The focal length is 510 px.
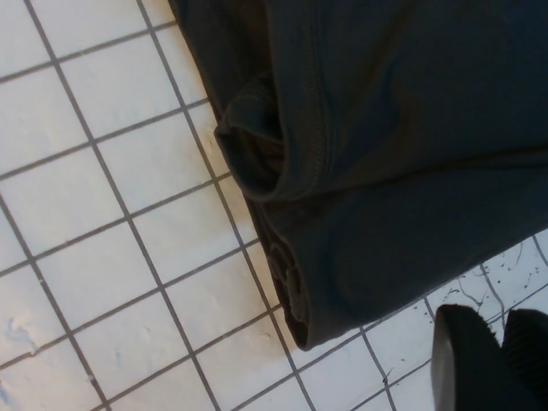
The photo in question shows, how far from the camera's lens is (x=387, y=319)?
317 millimetres

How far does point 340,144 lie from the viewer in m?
0.25

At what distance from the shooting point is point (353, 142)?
252 mm

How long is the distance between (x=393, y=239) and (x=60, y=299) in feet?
0.56

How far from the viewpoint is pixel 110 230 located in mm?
259

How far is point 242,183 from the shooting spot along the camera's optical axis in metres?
0.26

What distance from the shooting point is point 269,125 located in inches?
9.82

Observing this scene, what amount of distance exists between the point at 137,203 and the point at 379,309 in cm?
13.6

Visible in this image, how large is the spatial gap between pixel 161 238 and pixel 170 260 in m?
0.01

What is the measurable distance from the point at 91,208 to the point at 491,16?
0.755 ft

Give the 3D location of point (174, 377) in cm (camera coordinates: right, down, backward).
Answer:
(-5.2, 9.1, -27.5)

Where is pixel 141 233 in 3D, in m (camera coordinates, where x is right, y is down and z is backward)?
(-0.067, 0.014, -0.266)

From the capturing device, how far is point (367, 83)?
0.25 meters

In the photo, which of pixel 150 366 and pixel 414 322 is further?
pixel 414 322

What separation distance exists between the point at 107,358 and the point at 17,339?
0.04 metres

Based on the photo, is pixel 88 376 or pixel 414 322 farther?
pixel 414 322

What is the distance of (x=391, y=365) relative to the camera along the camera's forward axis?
1.046 ft

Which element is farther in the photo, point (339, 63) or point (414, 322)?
point (414, 322)

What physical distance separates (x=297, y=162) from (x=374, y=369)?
15.2 centimetres

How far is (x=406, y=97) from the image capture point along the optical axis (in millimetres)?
259

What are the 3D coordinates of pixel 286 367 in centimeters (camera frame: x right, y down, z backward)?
(0.7, 9.4, -29.6)
